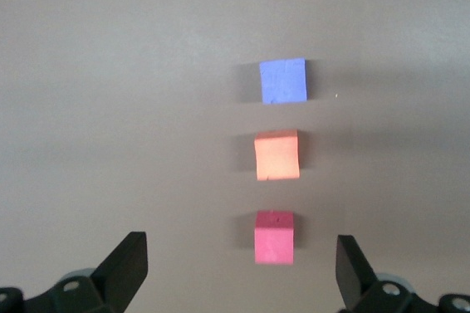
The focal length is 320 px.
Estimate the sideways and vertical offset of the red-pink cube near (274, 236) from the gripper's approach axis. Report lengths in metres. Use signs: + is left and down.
[-0.028, 0.127]
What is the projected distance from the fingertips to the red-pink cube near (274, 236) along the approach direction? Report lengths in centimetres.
31.9
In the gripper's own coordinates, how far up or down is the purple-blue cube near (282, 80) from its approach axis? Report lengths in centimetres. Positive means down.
-10.8
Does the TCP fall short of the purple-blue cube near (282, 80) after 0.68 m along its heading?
No
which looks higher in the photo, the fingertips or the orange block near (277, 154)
The orange block near (277, 154)
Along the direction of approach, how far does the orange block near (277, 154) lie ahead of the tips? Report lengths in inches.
11.9
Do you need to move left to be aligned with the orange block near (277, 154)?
No
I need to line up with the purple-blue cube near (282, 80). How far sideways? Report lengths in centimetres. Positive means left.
-3.7
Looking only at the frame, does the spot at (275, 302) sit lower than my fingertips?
Yes
